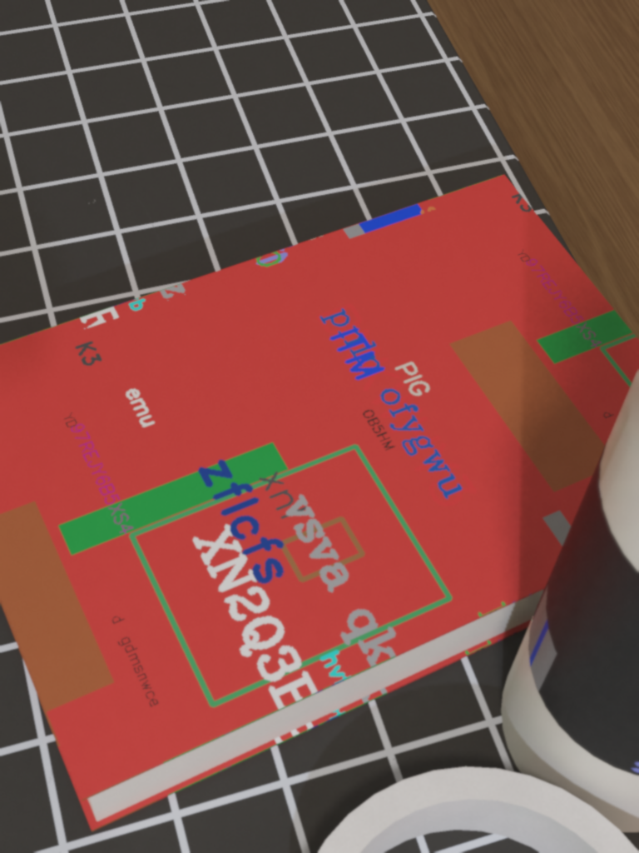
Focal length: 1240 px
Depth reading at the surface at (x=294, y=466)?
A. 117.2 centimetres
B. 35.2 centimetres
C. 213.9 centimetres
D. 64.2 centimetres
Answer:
B
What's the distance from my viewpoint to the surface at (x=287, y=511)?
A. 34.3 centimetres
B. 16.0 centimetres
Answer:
A
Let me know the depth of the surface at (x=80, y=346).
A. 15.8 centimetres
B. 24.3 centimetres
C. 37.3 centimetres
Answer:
C
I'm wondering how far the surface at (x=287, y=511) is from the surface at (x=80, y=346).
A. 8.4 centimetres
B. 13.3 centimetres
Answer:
A
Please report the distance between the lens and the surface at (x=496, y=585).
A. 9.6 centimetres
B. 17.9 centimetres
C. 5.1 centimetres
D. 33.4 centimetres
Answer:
D
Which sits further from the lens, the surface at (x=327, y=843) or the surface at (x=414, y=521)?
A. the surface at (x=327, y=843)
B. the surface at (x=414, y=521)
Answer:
B
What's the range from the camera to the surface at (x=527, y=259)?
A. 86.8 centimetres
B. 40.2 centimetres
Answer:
B
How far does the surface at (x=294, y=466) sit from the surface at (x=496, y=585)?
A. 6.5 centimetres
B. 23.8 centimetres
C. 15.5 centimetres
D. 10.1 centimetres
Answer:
A
